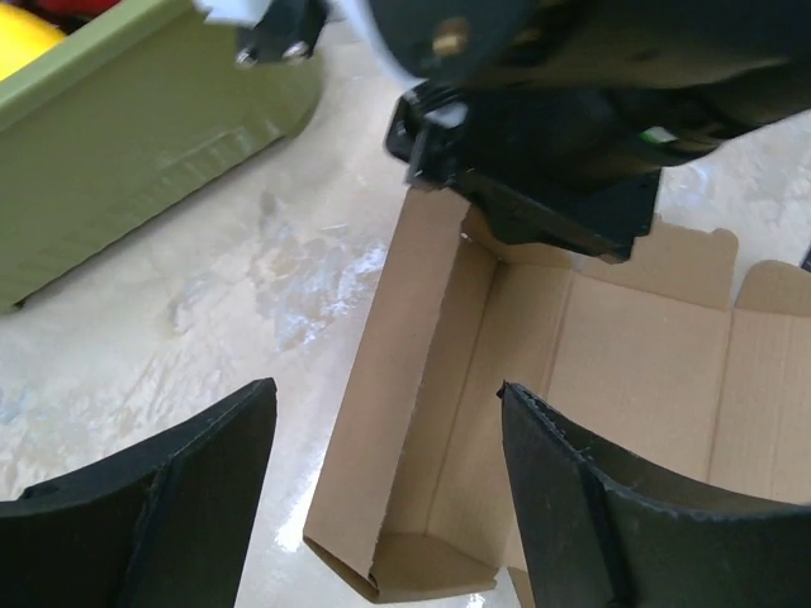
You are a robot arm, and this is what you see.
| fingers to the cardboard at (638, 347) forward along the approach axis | 10.0 centimeters |
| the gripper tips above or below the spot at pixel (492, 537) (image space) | above |
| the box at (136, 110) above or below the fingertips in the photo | above |
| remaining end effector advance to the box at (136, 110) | 15.5 centimeters |
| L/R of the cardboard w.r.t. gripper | right |
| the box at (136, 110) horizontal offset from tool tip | 12.9 centimeters to the left |
